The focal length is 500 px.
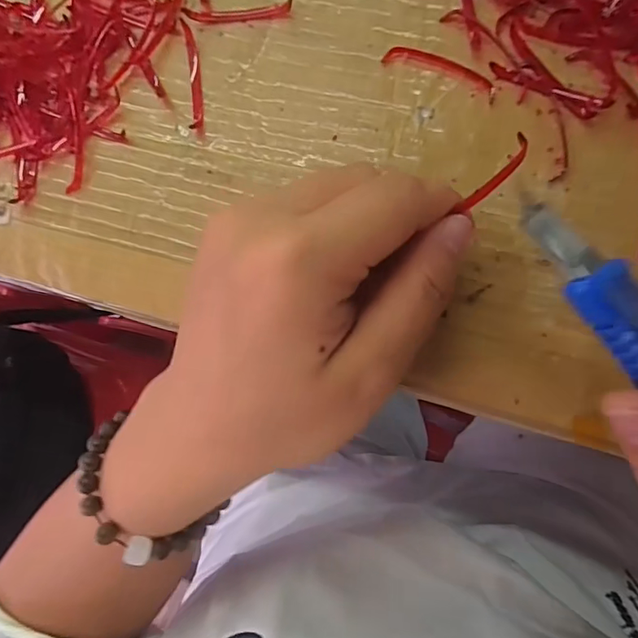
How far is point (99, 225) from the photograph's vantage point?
8.09 inches

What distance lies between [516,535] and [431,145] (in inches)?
9.75

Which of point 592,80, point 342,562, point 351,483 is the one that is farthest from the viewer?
point 351,483

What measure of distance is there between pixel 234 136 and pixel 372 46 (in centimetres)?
6.5

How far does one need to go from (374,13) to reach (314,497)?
32.5 cm

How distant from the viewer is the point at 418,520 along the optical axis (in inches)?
10.67

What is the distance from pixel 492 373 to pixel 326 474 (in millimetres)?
254

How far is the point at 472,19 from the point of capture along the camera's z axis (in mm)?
190

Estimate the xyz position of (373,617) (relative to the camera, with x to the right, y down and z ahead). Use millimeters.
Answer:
(24, 131, 219)

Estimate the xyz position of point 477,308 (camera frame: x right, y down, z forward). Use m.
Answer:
(0.058, -0.004, 0.184)

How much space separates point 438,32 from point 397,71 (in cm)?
2.2

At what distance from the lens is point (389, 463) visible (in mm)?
416

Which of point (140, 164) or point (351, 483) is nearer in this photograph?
point (140, 164)

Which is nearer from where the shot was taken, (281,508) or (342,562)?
(342,562)

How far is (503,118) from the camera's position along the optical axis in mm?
187

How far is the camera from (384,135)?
192 millimetres

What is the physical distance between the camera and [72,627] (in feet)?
0.73

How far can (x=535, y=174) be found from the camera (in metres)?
0.18

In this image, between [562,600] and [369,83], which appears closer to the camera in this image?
[369,83]

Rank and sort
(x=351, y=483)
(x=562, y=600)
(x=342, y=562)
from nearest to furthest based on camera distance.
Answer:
1. (x=342, y=562)
2. (x=562, y=600)
3. (x=351, y=483)

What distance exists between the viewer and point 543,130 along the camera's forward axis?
0.606 feet

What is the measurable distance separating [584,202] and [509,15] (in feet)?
0.25

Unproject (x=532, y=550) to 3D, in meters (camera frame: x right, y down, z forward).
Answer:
(0.128, 0.139, 0.299)
